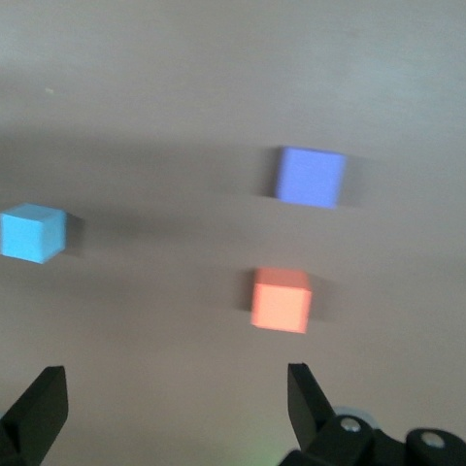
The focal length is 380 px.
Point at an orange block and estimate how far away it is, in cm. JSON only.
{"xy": [282, 293], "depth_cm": 46.6}
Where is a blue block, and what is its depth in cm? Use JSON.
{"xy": [32, 230], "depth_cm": 48.9}
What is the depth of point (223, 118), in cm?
46.8
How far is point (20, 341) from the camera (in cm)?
63.1
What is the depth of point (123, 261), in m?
0.553
